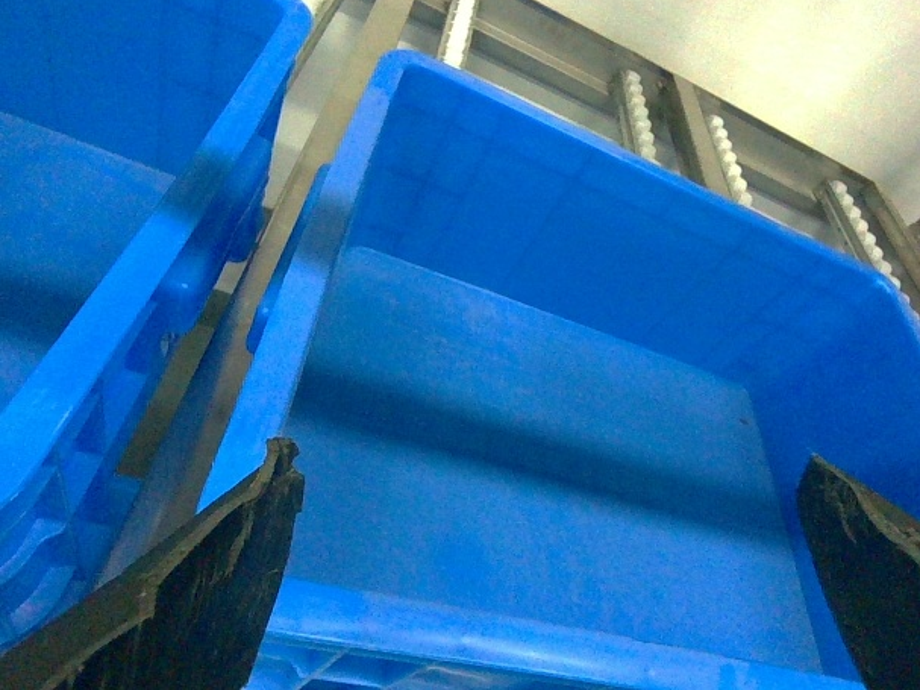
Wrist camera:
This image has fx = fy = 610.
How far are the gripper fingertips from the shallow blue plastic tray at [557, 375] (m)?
approximately 0.389 meters
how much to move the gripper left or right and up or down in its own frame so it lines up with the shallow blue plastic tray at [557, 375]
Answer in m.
0.036 meters right, 0.199 meters down
